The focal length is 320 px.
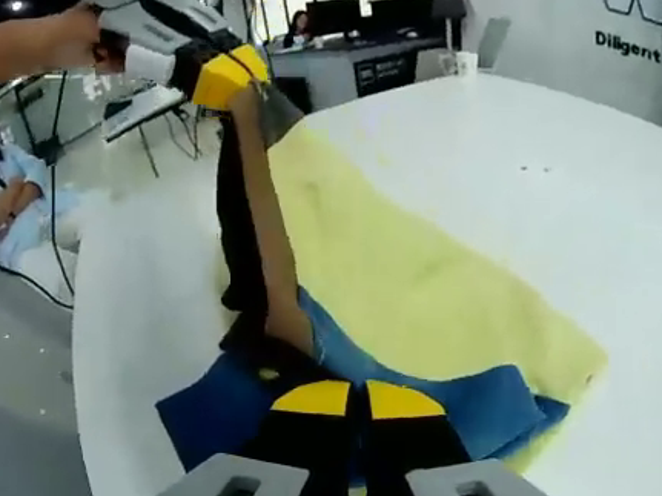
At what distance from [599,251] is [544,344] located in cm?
14.4

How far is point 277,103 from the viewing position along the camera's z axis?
173 mm

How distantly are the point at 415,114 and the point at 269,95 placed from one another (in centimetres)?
51.1

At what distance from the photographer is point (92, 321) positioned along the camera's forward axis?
28.8 cm

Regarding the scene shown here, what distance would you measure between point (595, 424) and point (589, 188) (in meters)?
0.321

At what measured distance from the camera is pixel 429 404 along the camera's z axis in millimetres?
88

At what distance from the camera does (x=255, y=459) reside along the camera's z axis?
62mm

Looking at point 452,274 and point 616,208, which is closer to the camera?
point 452,274

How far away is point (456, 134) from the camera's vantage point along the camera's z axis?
1.628 ft

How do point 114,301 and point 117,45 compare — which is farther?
point 114,301

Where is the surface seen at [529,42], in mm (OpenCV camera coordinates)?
(1445, -1502, 1701)

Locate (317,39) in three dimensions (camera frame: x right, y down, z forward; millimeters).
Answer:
(-135, -1725, 2293)

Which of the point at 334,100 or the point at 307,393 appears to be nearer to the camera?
the point at 307,393

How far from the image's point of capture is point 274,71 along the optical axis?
2.658 m

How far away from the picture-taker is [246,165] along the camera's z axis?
15.8 centimetres

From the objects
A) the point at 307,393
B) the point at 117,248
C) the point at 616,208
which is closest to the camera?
the point at 307,393

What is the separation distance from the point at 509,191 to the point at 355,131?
31.5 cm

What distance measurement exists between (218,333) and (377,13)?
13.188 feet

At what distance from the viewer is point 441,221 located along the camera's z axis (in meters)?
0.324

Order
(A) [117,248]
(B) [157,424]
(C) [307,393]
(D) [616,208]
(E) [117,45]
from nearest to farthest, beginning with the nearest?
(C) [307,393] < (E) [117,45] < (B) [157,424] < (D) [616,208] < (A) [117,248]

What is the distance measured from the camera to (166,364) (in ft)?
0.781

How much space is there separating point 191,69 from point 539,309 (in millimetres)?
290

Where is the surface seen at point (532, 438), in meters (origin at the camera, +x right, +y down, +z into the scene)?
(0.119, 0.119, 0.144)
